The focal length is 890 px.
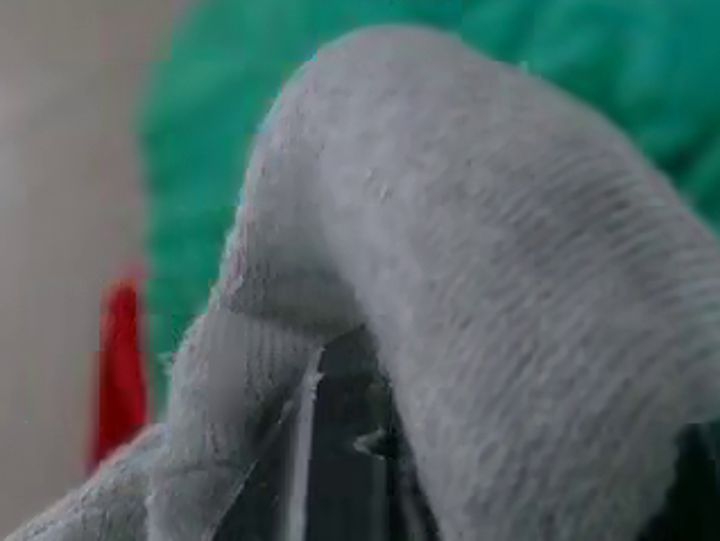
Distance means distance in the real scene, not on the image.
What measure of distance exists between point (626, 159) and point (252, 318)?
5.2 cm

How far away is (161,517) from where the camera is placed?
0.10 meters

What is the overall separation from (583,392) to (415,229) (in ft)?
0.06

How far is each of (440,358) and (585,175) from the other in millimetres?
16

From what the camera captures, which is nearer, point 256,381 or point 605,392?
point 605,392

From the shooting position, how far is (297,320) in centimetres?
9.9

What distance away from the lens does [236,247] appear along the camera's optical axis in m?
0.10

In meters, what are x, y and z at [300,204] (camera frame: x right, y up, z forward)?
(-0.006, 0.006, 0.088)

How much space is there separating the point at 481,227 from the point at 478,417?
13mm

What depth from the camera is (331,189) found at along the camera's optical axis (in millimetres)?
79

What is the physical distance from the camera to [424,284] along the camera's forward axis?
0.06 m

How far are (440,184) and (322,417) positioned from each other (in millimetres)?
20

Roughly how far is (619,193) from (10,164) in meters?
0.29

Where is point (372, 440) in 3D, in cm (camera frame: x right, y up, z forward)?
(0.1, -1.2, 6.5)

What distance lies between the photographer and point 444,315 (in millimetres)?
61

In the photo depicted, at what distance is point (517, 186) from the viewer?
0.06 meters

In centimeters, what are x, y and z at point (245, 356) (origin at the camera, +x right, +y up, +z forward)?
(-1.2, -1.0, 9.9)

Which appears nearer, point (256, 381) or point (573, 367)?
point (573, 367)

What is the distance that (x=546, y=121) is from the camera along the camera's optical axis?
0.215ft

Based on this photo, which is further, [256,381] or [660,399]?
[256,381]

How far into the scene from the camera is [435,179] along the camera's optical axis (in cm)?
6.6
